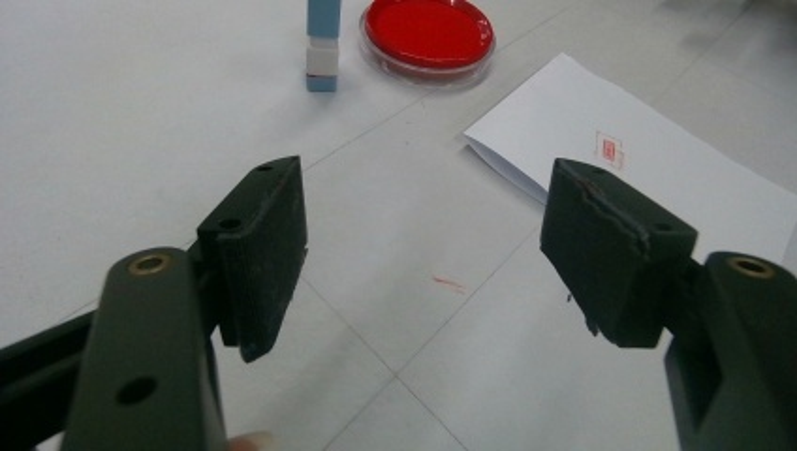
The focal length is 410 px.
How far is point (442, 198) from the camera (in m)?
0.186
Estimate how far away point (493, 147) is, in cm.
19.2
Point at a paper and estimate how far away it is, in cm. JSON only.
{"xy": [572, 117], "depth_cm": 21.5}
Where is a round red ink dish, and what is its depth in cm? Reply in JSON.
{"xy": [427, 36], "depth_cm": 23.2}
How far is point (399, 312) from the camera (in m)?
0.154
